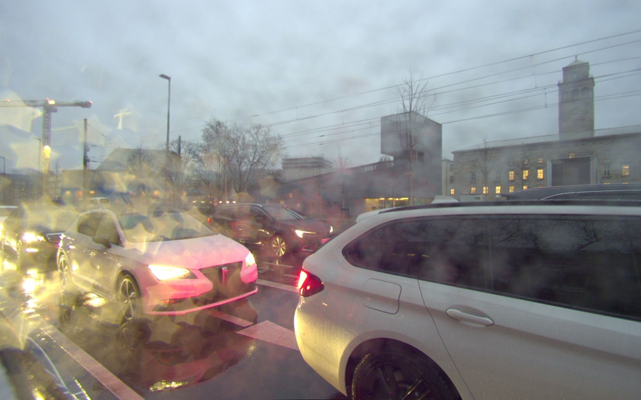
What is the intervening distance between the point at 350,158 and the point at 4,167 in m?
56.8

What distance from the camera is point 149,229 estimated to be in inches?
267

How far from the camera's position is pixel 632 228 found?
58.8 inches

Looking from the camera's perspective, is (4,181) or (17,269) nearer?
(17,269)

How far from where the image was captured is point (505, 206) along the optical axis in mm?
1807

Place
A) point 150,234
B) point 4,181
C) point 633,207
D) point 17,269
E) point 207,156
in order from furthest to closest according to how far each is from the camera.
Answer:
point 207,156, point 4,181, point 17,269, point 150,234, point 633,207

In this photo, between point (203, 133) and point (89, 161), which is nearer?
point (89, 161)

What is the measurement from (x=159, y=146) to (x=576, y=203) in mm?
80300

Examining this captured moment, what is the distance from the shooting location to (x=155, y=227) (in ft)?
19.9

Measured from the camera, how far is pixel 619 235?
153 centimetres

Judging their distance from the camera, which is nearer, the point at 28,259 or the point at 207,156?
the point at 28,259

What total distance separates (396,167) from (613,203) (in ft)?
142

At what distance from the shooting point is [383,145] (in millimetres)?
45128

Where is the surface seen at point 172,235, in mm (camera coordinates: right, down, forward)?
(-2587, 638, 6042)

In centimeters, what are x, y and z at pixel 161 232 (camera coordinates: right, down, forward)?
(-274, 58, 593)

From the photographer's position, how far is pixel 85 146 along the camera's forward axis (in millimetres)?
33639

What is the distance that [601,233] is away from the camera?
156 centimetres

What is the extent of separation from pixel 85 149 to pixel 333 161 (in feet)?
84.8

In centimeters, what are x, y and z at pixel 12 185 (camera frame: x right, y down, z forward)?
(-4469, -185, 4906)

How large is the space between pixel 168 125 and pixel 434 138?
1489 inches

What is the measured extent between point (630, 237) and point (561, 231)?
0.84 ft

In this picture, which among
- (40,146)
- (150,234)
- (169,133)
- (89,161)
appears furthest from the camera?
(40,146)

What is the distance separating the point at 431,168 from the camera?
4651 cm
